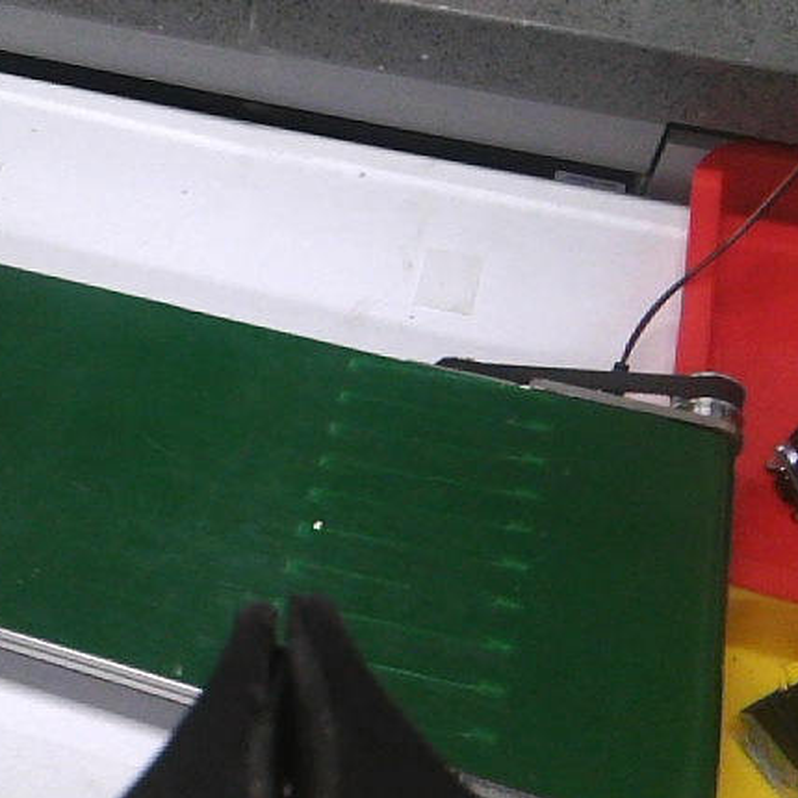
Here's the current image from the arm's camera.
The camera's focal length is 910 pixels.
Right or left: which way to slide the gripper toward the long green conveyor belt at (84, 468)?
left
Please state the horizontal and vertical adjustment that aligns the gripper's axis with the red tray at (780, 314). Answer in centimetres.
right: 24.4 centimetres and down: 3.5 centimetres
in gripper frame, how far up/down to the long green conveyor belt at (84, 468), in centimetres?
down: 6.3 centimetres
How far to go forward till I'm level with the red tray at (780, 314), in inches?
13.2 inches
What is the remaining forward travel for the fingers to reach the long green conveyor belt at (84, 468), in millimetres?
214 millimetres
